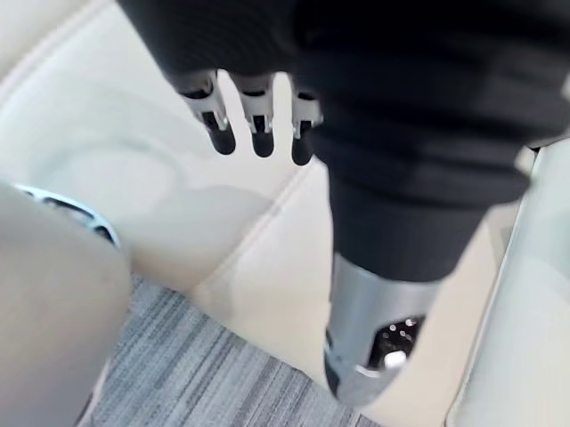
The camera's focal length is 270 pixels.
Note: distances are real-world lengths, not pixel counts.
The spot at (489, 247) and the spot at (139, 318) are fifty-six centimetres apart.
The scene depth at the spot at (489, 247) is thirty-seven centimetres.
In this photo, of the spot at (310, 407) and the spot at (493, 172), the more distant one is the spot at (310, 407).
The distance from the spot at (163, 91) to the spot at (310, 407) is seventy centimetres.
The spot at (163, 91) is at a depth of eighteen centimetres.
